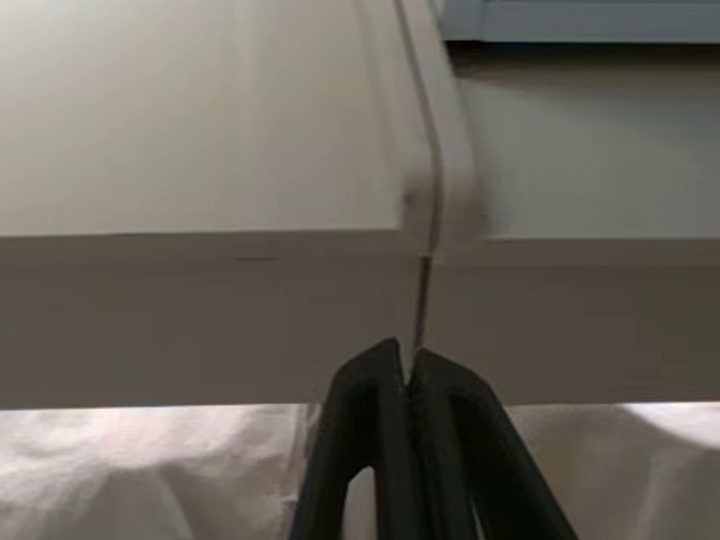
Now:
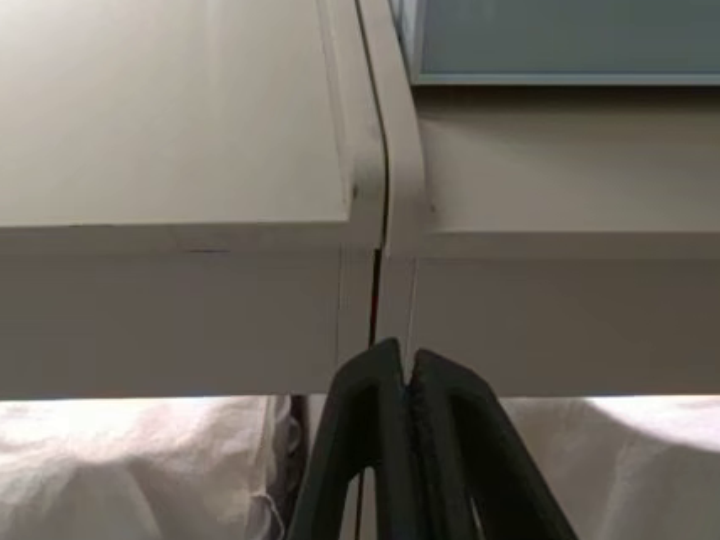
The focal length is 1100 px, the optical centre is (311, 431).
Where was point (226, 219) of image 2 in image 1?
[274, 227]
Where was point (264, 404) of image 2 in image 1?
[296, 410]
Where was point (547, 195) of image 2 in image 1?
[597, 201]
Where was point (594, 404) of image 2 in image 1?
[630, 409]
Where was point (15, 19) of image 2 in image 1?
[52, 24]
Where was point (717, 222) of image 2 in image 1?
out of view
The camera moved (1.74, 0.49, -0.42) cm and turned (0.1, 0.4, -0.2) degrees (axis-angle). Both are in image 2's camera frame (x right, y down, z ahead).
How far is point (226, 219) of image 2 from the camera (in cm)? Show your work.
Match in image 1: (274, 227)
Lens distortion: small
Corrected for the turn = (274, 227) rotated by (-0.1, -0.4, 0.2) degrees = (267, 229)
Shift in x = 267 - 226 = 41 px
Pixels from centre = 267 - 311 = -44 px
Depth = (focal length × move right - pixels from centre × move ahead) / shift = (1100 × 1.74 - (-44) × (-0.42)) / 41 = (1914 - 18.48) / 41 = 1895.52 / 41 = 46.2 cm
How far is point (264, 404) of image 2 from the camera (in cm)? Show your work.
Match in image 1: (296, 410)
Lens distortion: small
Corrected for the turn = (296, 410) rotated by (-0.1, -0.4, 0.2) degrees = (288, 412)
Shift in x = 288 - 264 = 24 px
Pixels from centre = 288 - 311 = -23 px
Depth = (focal length × move right - pixels from centre × move ahead) / shift = (1100 × 1.74 - (-23) × (-0.42)) / 24 = (1914 - 9.66) / 24 = 1904.34 / 24 = 79.3 cm
